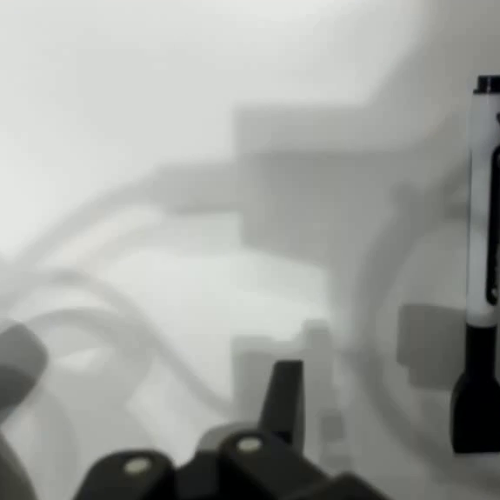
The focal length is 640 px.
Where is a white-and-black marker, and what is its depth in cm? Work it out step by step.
Location: (477, 424)
Opposite edges: (478, 452), (482, 76)
Size in pixels = √((482 − 478)² + (452 − 76)²) = 376 px
Actual size ≈ 12.7 cm
Depth = focal length × actual size / size in pixels = 640 × 12.7 / 376 = 21.6 cm
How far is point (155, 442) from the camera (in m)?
0.232
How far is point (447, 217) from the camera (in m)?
0.206
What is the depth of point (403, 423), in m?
0.231
